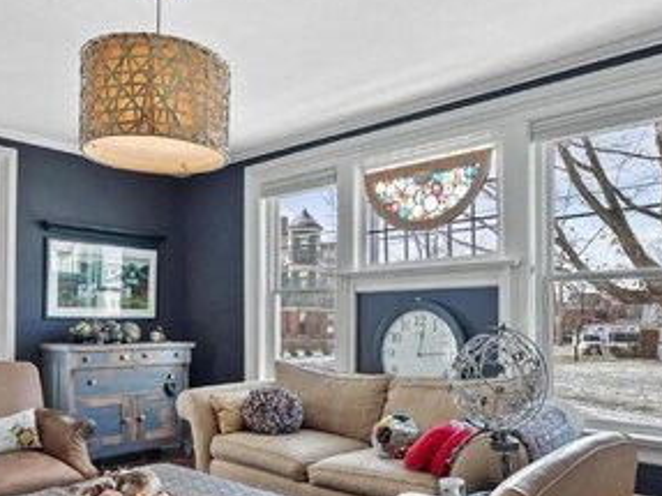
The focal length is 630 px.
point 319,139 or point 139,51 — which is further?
point 319,139

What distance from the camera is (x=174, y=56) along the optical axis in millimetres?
2277

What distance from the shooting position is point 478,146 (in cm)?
399

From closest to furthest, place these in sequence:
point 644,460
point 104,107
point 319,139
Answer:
point 104,107, point 644,460, point 319,139

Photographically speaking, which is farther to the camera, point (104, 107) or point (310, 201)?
point (310, 201)

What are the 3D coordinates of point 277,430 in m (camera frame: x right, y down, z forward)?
(-0.33, 1.11, 3.66)

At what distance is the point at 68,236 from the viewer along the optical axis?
4.93 metres

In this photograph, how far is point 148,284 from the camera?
5.48 m

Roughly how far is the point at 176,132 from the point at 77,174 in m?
3.21

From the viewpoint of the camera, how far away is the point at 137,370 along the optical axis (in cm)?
469

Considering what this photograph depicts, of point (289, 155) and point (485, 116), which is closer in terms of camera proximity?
point (485, 116)

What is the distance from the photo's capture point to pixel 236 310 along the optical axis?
5.20 metres

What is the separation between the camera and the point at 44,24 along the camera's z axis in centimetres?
306

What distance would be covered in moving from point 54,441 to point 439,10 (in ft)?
9.42

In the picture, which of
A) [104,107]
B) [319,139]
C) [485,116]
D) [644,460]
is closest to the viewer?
[104,107]

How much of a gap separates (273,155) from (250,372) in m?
1.74

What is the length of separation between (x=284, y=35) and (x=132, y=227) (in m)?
2.76

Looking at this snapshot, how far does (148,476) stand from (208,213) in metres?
3.49

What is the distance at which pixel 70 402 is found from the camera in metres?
4.28

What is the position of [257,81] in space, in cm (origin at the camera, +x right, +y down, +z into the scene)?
(-44, -95, 381)

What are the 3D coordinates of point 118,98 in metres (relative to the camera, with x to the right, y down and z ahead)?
(-0.74, -0.51, 2.23)

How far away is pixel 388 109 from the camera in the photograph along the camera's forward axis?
4334mm

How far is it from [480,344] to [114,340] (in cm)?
354
